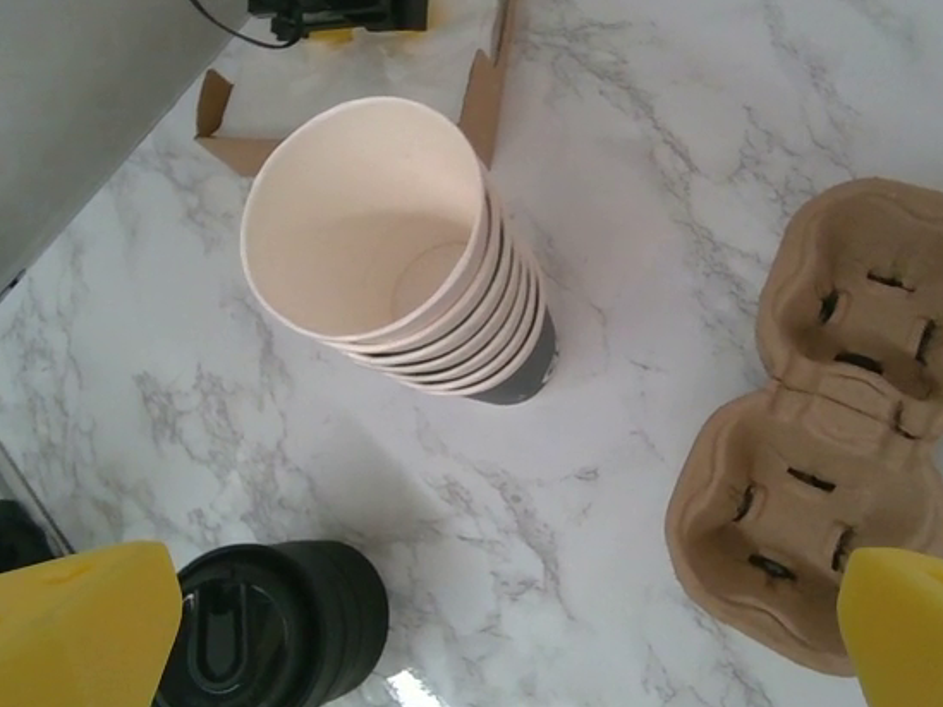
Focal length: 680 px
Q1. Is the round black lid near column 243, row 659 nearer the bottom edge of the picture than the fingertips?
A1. yes

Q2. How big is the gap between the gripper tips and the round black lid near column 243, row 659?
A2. 10.5 inches

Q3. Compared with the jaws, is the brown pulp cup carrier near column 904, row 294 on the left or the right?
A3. right

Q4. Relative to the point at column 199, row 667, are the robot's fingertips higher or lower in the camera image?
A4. higher

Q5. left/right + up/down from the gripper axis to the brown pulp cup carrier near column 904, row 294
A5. right by 7.7 inches, then down by 2.2 inches

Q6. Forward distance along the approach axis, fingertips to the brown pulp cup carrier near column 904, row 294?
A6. 9.5 inches

